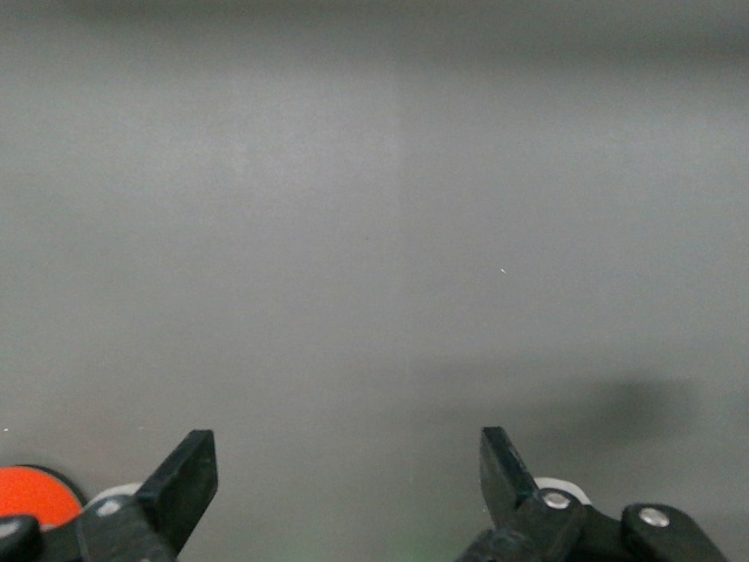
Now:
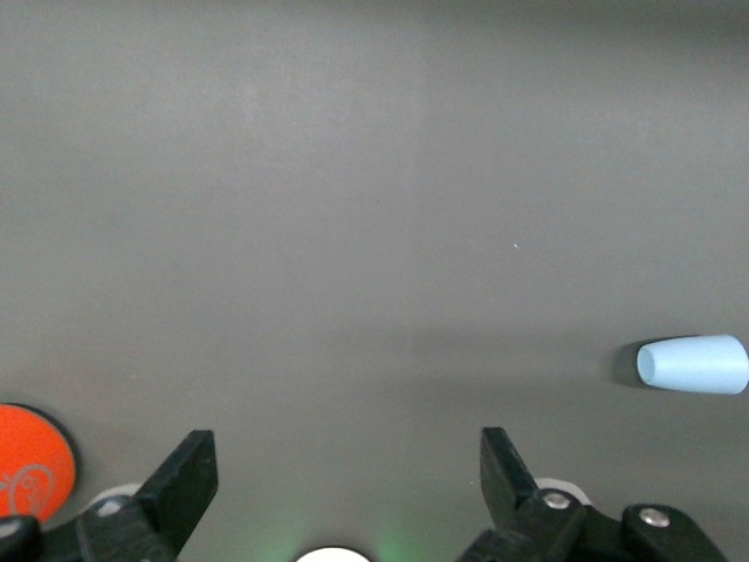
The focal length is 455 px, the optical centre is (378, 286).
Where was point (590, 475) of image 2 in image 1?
[602, 494]
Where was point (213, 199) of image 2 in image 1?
[210, 250]
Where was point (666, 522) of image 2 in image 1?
on the gripper
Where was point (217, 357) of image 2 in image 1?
[221, 402]
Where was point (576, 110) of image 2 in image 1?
[546, 139]
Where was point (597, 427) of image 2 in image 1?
[603, 444]
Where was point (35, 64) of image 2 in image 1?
[40, 140]
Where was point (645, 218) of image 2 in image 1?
[624, 234]
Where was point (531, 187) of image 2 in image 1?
[512, 214]
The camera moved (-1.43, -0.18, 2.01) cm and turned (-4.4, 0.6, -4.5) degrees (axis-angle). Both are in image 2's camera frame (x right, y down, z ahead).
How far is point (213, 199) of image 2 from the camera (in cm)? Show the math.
In image 1: (210, 250)
Lens distortion: small
With the camera's turn undone = (210, 250) rotated by (4.4, -0.6, 4.5) degrees = (208, 201)
Parallax in x = 208 - 213 = -5 px, too small to triangulate
Estimated depth: about 57.5 cm
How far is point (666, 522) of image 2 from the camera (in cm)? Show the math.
In image 1: it moves with the camera, so can't triangulate
Estimated depth: about 9.3 cm
